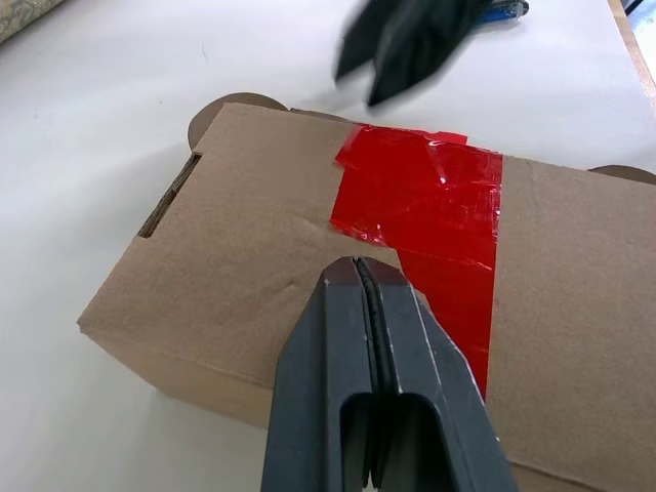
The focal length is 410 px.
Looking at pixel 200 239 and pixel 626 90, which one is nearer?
pixel 200 239

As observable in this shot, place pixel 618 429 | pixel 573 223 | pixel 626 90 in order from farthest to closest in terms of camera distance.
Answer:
1. pixel 626 90
2. pixel 573 223
3. pixel 618 429

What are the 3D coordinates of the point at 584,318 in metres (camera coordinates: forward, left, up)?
(0.097, -0.063, -0.017)

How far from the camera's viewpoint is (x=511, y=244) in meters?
0.109

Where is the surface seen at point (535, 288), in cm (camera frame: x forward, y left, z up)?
(10.1, -5.3, -1.0)

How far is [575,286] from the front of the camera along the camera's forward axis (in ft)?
0.335

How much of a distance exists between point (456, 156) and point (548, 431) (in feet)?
0.264

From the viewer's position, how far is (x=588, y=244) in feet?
0.360

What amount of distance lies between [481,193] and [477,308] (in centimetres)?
3.8

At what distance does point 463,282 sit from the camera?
10.2 centimetres

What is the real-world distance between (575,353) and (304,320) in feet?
0.213

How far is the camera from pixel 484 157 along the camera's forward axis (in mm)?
127

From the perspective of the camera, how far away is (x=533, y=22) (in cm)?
27.7

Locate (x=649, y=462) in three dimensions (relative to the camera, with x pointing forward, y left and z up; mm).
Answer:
(79, -64, -43)

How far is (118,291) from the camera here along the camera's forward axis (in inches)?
3.81

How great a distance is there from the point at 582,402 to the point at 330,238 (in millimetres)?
69

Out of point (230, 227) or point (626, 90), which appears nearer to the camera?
point (230, 227)

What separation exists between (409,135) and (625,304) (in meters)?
0.077

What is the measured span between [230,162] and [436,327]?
0.276 ft

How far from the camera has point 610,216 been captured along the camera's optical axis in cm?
11.5

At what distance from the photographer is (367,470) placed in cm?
6.3

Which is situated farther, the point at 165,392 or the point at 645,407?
the point at 165,392

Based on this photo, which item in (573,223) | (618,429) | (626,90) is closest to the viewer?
(618,429)
